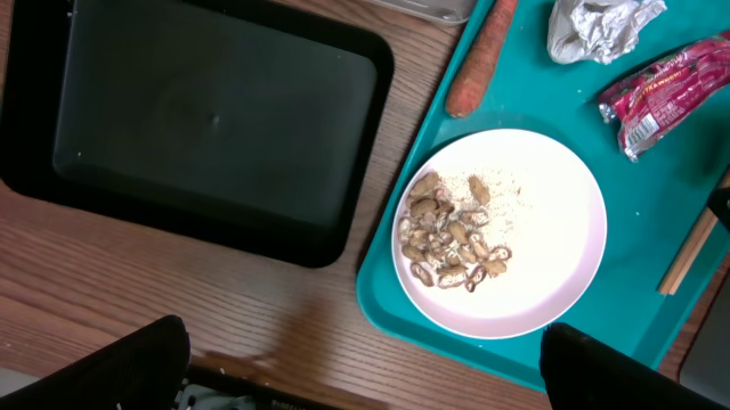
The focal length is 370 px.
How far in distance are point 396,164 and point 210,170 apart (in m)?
0.159

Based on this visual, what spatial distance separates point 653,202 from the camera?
337 millimetres

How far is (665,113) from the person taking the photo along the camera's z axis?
29.5 cm

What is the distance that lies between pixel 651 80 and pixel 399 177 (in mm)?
213

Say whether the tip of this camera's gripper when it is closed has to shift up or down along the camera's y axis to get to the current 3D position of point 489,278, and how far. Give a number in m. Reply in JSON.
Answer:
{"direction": "down", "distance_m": 0.032}

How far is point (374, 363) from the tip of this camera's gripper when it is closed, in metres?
0.287

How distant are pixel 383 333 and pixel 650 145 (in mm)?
284

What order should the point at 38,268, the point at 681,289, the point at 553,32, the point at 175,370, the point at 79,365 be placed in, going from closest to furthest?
the point at 79,365
the point at 175,370
the point at 553,32
the point at 38,268
the point at 681,289

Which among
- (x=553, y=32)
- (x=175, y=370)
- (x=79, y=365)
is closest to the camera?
(x=79, y=365)

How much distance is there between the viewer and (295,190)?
0.321 meters

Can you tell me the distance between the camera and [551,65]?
31.2cm

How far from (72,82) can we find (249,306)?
23.8cm

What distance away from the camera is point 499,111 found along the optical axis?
0.317 metres

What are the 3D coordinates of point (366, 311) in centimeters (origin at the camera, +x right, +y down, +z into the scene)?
(0.1, 9.4, 33.3)

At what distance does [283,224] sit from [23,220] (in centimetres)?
22.4

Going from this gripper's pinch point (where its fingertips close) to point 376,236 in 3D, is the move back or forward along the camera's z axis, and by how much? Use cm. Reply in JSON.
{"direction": "forward", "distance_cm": 22.6}

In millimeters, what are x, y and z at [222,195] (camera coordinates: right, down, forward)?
(-124, -10, 320)

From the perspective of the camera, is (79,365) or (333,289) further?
(333,289)

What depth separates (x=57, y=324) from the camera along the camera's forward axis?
33.5 cm

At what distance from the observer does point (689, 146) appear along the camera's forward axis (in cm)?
32.9

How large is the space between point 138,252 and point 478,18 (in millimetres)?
349

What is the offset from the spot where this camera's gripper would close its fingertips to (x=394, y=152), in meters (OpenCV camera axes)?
(0.025, -0.081, 0.226)

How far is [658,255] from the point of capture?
34.7 cm

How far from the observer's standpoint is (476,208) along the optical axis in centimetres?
32.3

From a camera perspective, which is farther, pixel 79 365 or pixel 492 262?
pixel 492 262

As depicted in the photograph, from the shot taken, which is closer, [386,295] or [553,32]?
[553,32]

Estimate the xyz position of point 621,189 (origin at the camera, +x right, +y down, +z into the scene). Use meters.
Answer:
(0.232, -0.016, 0.333)
